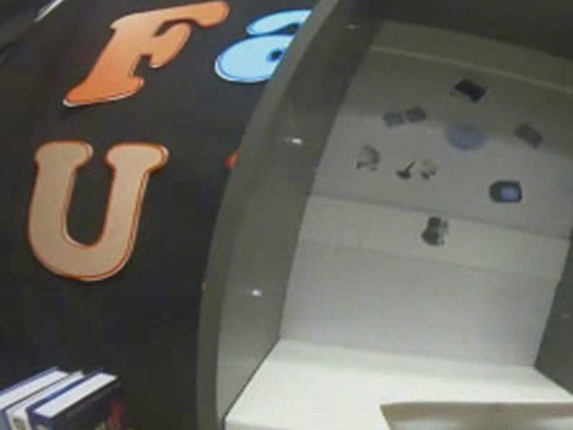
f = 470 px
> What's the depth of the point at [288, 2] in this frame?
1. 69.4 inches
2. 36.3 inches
2
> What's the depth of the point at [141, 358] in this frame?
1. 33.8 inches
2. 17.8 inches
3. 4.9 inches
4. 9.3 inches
1
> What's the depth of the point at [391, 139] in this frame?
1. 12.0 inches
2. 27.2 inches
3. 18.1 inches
2
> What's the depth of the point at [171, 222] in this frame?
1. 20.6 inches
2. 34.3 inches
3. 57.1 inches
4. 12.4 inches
2
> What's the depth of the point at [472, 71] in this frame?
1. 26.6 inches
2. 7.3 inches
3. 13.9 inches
1
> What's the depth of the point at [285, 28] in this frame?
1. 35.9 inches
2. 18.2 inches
1
